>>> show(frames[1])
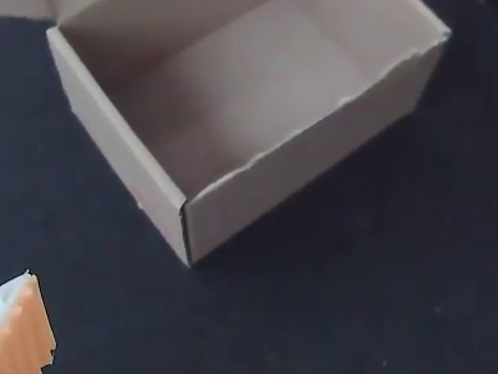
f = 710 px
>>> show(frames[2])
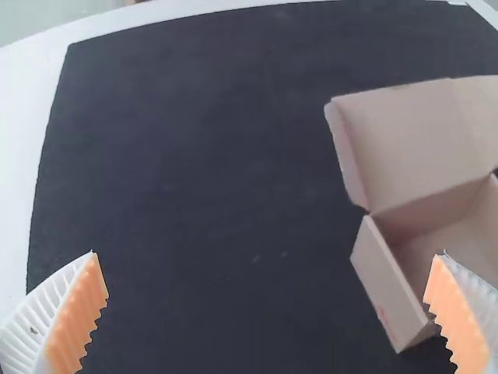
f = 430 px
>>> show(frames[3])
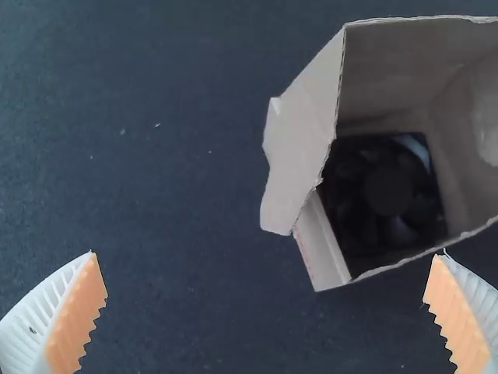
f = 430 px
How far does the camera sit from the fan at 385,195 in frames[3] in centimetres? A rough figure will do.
32 centimeters.
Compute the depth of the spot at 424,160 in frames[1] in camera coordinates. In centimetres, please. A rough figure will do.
43 centimeters.
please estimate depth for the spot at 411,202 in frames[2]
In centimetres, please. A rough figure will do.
40 centimeters.
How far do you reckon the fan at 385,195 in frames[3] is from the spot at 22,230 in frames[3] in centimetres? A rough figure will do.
31 centimeters.
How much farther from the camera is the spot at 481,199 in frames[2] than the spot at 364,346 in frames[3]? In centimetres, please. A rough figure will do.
13 centimeters.
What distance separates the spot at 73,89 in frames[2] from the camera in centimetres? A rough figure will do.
69 centimeters.
